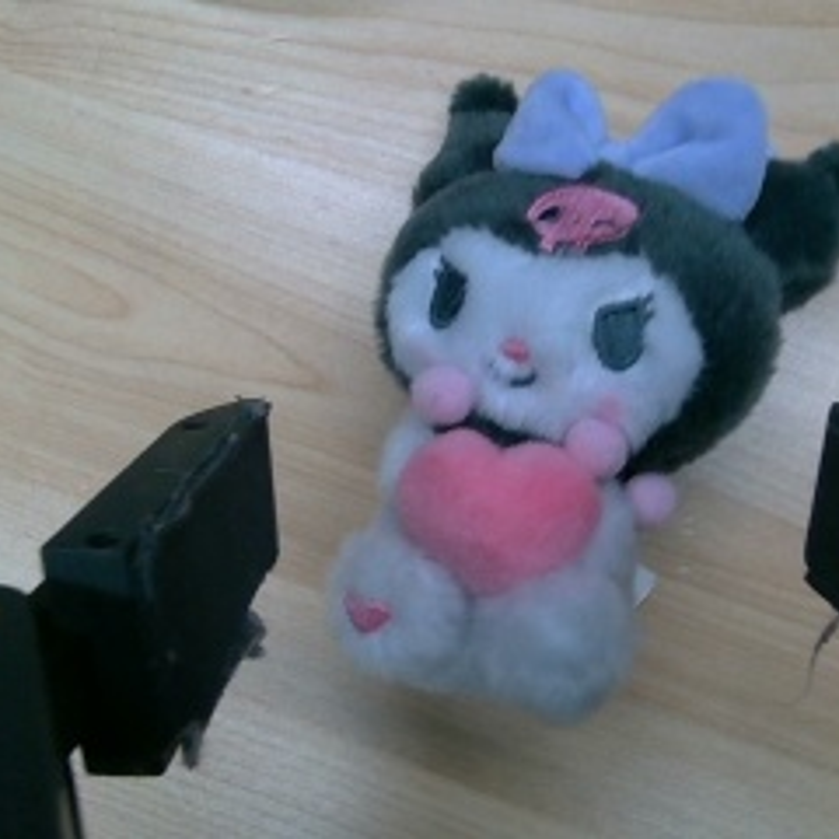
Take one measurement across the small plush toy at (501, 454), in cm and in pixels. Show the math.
True span ≈ 11.4 cm
Endpoints: (384, 673), (702, 82)
Apparent span = √((702 − 384)² + (673 − 82)²) = 671 px
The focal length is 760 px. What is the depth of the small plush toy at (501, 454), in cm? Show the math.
Distance from the camera = focal length × true span / apparent span = 760 × 11.4 / 671 = 12.9 cm
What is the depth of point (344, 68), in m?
0.185
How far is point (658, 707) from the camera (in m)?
0.157
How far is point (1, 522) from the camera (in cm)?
16.2
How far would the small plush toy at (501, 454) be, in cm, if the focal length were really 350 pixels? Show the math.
Distance from the camera = focal length × true span / apparent span = 350 × 11.4 / 671 = 5.9 cm
